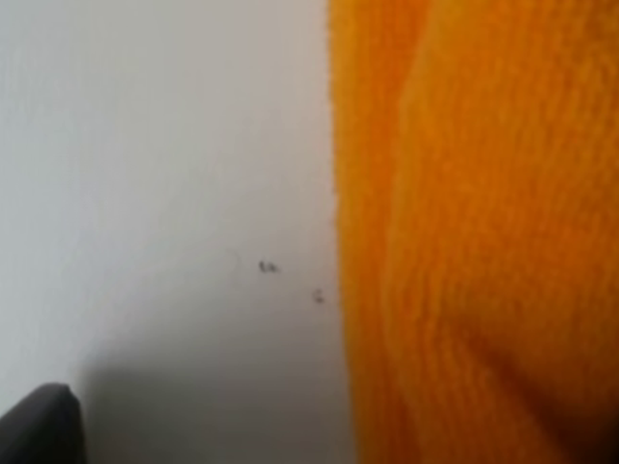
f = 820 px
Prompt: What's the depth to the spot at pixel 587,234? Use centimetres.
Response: About 10 centimetres

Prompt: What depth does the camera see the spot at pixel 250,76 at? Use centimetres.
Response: About 12 centimetres

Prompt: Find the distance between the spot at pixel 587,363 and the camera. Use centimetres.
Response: About 10 centimetres

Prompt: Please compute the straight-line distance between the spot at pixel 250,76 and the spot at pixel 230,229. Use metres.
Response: About 0.02 metres

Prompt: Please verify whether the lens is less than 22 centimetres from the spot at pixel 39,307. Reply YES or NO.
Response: YES

